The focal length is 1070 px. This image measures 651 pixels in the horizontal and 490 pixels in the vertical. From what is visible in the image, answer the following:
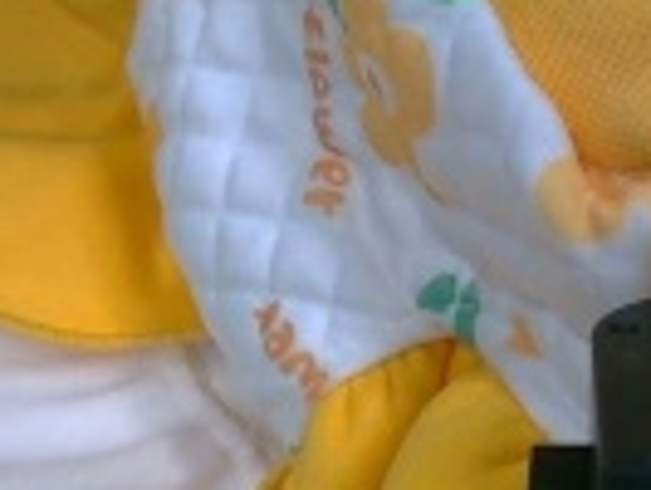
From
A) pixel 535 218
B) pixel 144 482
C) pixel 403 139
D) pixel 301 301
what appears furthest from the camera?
pixel 144 482

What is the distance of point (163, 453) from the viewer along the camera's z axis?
0.210 meters

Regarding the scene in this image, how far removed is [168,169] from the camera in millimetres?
171

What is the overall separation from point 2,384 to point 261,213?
0.288 feet

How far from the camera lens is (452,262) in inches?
4.89

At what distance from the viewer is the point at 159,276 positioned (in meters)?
0.223

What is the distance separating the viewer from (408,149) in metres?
0.123

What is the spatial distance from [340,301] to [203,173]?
3.4 cm

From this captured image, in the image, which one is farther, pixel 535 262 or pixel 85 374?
pixel 85 374

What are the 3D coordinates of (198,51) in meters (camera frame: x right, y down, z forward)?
(-0.018, -0.029, 0.171)

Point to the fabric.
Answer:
(349, 105)

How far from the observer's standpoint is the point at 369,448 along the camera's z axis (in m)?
0.130

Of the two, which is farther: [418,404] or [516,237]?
[418,404]

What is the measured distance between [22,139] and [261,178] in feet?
0.327

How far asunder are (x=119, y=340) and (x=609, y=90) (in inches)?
5.46

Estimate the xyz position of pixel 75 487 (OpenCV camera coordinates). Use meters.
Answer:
(-0.044, 0.045, 0.209)

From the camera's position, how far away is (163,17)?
17.7 cm

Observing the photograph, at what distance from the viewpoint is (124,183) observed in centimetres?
23.4
